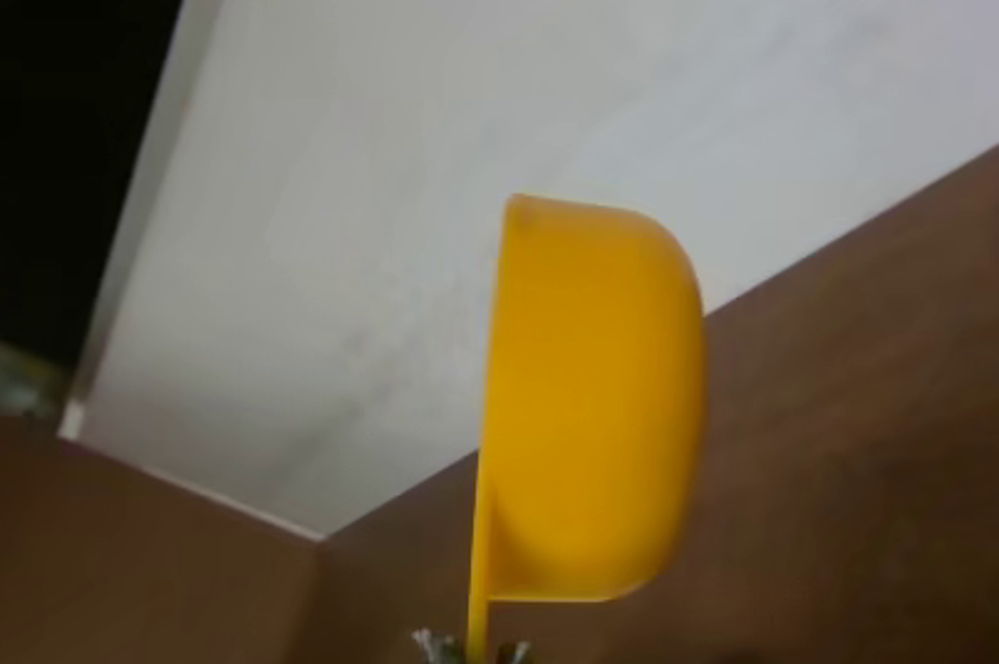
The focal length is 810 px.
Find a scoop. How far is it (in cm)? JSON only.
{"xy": [593, 358], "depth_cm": 10.0}
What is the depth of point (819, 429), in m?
0.421
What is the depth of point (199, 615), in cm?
104.0
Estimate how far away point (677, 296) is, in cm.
10.9
